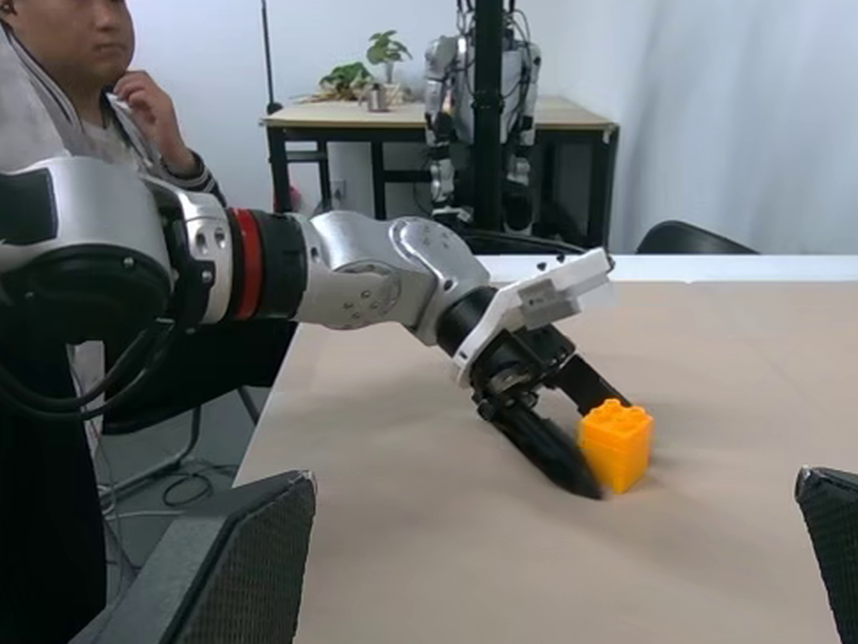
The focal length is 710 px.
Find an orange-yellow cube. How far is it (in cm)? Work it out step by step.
Position in the image: (616, 433)
Edges: (590, 413), (646, 469)
Apparent size = √((646 - 590)² + (469 - 413)²) = 79 px
Real size ≈ 4.5 cm
Distance = focal length × real size / apparent size = 710 × 4.5 / 79 = 40.4 cm
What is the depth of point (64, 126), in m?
1.01
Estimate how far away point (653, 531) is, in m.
0.35
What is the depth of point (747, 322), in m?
0.63
